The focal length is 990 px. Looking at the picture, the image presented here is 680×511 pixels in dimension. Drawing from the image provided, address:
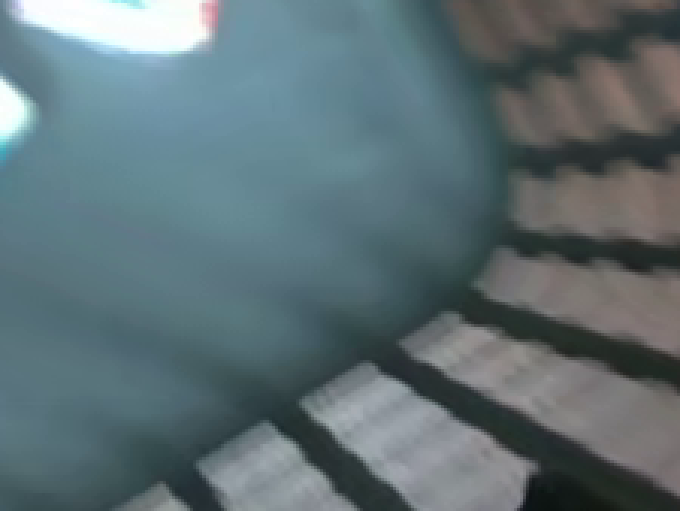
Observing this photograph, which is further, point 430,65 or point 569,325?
point 430,65

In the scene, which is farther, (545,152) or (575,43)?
(545,152)

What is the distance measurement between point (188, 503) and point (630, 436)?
0.403 ft

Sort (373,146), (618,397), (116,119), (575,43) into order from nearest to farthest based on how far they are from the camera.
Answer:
(618,397), (575,43), (116,119), (373,146)

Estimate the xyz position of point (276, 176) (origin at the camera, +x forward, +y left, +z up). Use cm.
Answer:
(31.6, 2.1, 2.5)

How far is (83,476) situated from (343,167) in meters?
0.13

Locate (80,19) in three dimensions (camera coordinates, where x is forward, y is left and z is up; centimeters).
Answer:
(28.0, 7.7, 7.0)

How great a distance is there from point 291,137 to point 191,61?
0.04 meters

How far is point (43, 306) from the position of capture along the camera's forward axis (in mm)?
296

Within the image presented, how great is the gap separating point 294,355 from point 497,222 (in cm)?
7.9

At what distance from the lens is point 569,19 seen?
0.28m

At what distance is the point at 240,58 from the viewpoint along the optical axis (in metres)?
0.31

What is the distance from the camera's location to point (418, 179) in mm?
330

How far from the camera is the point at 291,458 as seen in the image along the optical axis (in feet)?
0.93

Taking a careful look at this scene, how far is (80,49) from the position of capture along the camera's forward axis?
295 mm

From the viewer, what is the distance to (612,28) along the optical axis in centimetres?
26.3

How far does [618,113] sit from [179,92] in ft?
0.42

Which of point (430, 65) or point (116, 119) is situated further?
point (430, 65)

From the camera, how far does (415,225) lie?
330mm

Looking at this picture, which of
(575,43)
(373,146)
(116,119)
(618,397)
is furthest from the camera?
(373,146)

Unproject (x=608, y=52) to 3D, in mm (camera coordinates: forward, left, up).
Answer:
(269, -69, 54)

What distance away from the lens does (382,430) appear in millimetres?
279

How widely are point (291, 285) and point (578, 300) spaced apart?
87 millimetres
